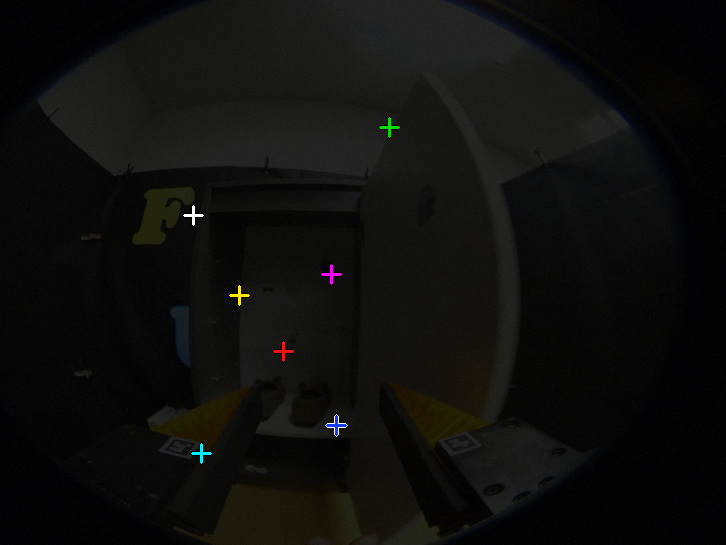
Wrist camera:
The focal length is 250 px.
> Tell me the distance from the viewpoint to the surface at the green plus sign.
1.32 metres
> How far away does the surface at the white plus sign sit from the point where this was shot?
0.84 metres
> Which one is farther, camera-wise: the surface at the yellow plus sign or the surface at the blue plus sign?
the surface at the yellow plus sign
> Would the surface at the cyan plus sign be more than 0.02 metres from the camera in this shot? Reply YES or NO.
YES
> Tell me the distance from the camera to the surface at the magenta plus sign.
0.74 metres
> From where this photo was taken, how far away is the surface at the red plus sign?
0.68 metres
